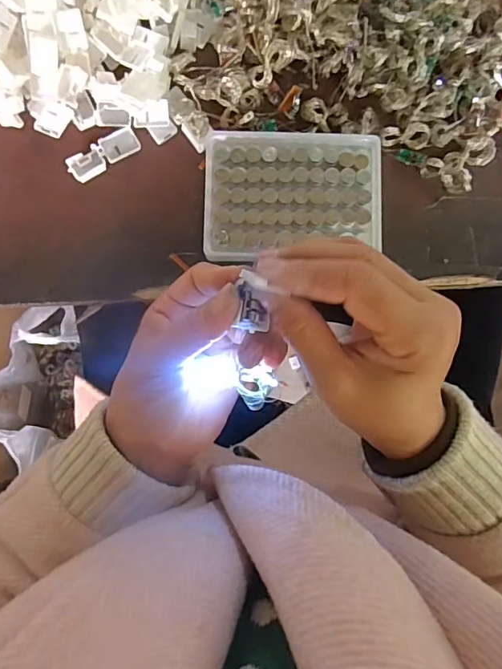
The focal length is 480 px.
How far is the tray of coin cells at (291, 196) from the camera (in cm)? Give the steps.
Edge pixels: (204, 196), (381, 196)
True size ≈ 13.5 cm
Apparent size = 381 - 204 = 177 px
Distance from the camera = focal length * true size / apparent size = 480 * 13.5 / 177 = 36.6 cm
